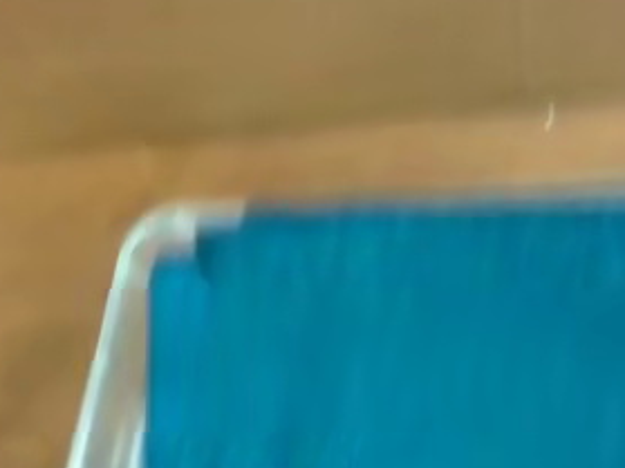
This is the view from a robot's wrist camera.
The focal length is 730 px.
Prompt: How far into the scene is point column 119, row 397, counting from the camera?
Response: 14.2 inches

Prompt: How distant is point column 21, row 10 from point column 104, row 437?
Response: 12.3 inches

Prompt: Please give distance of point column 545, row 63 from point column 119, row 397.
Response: 13.8 inches

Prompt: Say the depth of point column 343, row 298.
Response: 13.0 inches

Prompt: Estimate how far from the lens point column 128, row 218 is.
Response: 22.9 inches

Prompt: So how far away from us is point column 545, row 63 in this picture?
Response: 19.7 inches

